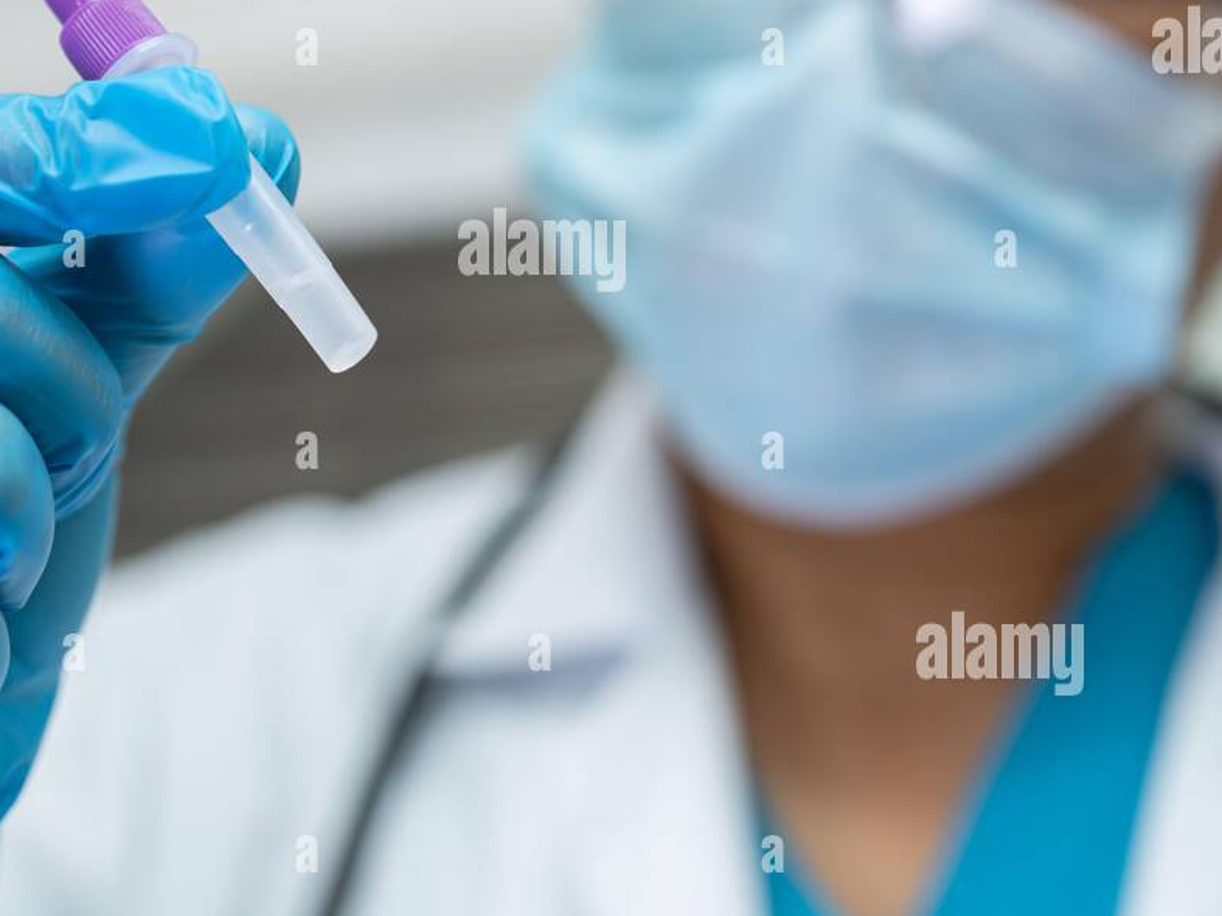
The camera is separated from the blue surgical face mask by 44.3 cm.
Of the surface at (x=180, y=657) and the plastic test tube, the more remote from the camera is the surface at (x=180, y=657).
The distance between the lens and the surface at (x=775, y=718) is 48.9 cm.
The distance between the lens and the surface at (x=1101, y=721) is 46.8 cm.
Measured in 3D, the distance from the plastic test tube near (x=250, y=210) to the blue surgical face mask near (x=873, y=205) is 16.7 cm.
